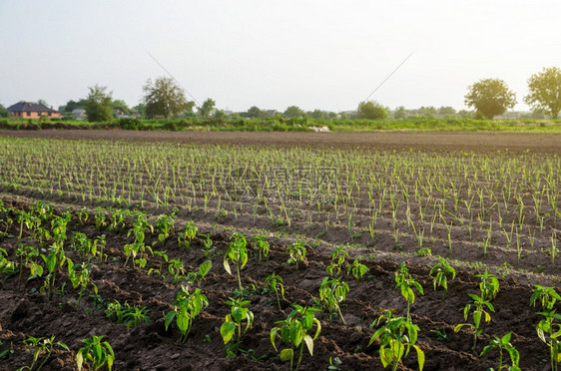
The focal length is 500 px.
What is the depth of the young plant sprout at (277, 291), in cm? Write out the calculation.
Edges: (265, 278), (281, 309)
Actual size ≈ 28.8 cm
Apparent size = √((281 - 265)² + (309 - 278)²) = 35 px
Distance from the camera = focal length × actual size / apparent size = 500 × 28.8 / 35 = 411.4 cm
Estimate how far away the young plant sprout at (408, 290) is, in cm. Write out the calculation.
Edges: (403, 262), (408, 317)
Actual size ≈ 38.5 cm
Apparent size = √((408 - 403)² + (317 - 262)²) = 55 px
Distance from the camera = focal length × actual size / apparent size = 500 × 38.5 / 55 = 350.0 cm
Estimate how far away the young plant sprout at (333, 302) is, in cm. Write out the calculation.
Edges: (346, 282), (342, 322)
Actual size ≈ 28.5 cm
Apparent size = √((346 - 342)² + (322 - 282)²) = 40 px
Distance from the camera = focal length × actual size / apparent size = 500 × 28.5 / 40 = 356.2 cm
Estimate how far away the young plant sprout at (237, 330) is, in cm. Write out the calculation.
Edges: (243, 298), (228, 356)
Actual size ≈ 36.1 cm
Apparent size = √((243 - 228)² + (356 - 298)²) = 60 px
Distance from the camera = focal length × actual size / apparent size = 500 × 36.1 / 60 = 300.8 cm
